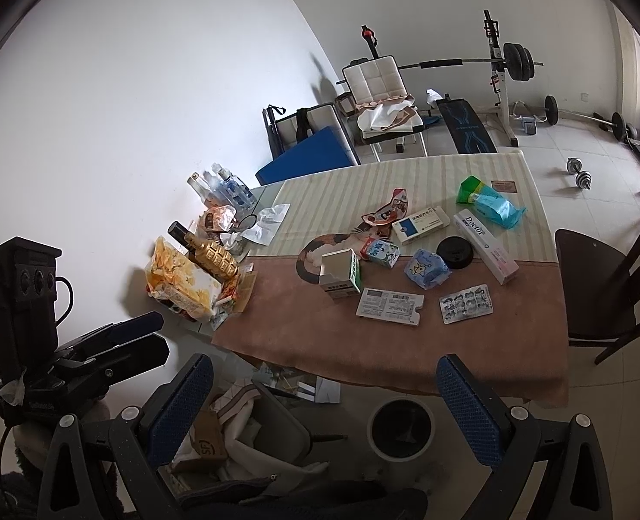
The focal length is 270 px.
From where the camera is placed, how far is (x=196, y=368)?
9.2cm

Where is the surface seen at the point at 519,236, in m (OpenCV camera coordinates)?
(0.479, -0.065, 0.509)

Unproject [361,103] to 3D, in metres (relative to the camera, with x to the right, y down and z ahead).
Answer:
(0.300, -1.171, 1.725)

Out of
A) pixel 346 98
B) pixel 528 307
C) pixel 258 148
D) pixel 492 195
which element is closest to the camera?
pixel 528 307

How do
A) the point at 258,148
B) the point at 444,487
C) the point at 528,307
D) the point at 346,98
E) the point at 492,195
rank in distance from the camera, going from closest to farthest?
the point at 528,307 → the point at 492,195 → the point at 444,487 → the point at 258,148 → the point at 346,98

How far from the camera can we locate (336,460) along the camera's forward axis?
98.5 centimetres

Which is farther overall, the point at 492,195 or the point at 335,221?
the point at 335,221

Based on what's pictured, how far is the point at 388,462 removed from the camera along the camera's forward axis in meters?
0.889

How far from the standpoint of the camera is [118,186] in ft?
2.272

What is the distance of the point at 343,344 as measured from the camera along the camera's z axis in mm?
573

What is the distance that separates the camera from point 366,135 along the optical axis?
5.283 ft

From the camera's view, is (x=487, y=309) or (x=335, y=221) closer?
(x=487, y=309)

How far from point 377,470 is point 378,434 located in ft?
0.890

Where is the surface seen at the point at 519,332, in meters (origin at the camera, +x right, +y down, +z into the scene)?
(0.398, 0.137, 0.405)

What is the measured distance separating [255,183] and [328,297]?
883 mm

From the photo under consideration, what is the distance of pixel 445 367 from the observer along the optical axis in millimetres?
99

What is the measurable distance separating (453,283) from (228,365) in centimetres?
90.7

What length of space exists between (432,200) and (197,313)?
2.574 ft

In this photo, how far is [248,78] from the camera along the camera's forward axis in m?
1.184

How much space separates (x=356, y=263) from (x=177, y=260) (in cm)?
53.4

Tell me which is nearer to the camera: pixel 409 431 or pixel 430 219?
pixel 430 219

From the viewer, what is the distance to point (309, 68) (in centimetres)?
170.8

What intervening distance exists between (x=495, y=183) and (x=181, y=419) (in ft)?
2.710
